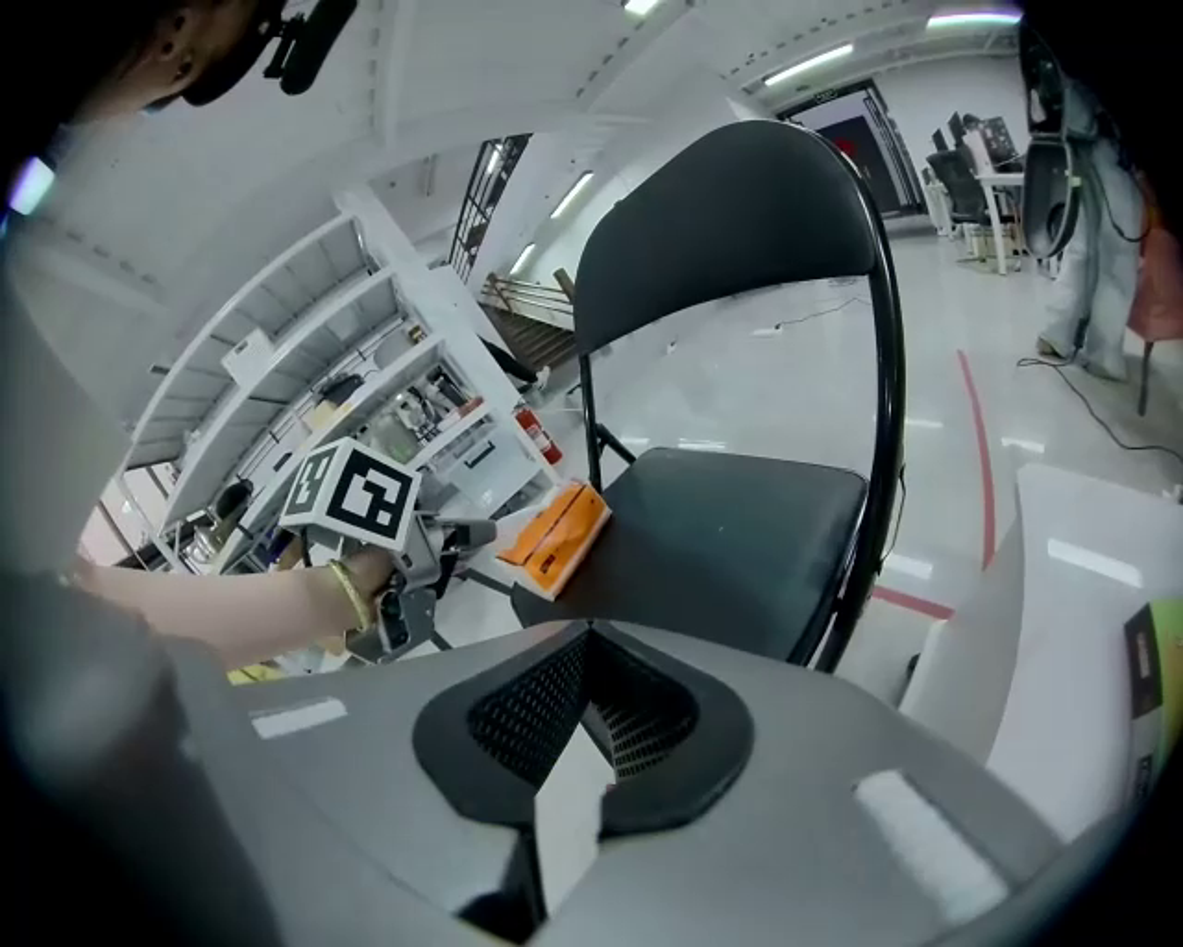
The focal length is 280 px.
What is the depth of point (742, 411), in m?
1.22
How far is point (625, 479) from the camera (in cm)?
49.0
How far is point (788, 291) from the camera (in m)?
2.20
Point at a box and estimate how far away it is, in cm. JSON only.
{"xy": [553, 533], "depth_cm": 35.7}
